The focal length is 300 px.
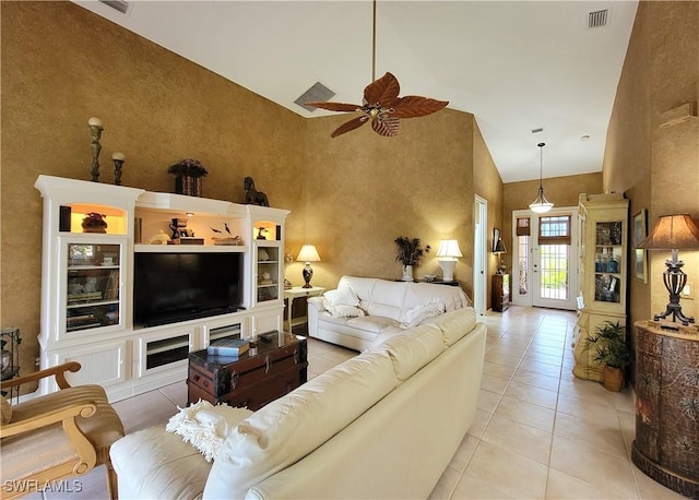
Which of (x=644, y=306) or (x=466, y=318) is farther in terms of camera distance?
(x=644, y=306)

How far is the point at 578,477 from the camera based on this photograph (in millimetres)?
1884

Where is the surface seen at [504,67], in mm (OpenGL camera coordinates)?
(1854, 2195, -3582)

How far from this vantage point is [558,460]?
204cm

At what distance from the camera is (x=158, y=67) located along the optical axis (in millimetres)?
3684

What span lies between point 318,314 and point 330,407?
11.9 ft

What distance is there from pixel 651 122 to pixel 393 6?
252cm

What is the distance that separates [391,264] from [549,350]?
2.62m

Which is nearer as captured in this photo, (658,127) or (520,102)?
(658,127)

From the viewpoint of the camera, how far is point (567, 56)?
3289mm

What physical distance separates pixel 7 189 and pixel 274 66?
3203 millimetres

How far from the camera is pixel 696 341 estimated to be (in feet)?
5.83

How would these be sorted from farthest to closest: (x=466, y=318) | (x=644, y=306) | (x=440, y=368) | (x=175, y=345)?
(x=175, y=345) → (x=644, y=306) → (x=466, y=318) → (x=440, y=368)

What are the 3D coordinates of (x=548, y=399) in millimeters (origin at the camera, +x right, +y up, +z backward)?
(1909, -1428, -2859)

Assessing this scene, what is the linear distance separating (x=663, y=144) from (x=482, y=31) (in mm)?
1938

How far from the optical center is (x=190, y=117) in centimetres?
401

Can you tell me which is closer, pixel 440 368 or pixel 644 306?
pixel 440 368

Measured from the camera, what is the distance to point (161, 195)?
10.5ft

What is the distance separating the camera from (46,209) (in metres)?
2.64

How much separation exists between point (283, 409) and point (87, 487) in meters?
1.84

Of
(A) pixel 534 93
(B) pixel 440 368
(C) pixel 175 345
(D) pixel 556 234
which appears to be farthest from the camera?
(D) pixel 556 234

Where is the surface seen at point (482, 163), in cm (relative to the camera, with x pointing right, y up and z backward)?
(240, 157, -541)

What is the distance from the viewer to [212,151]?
14.0 ft
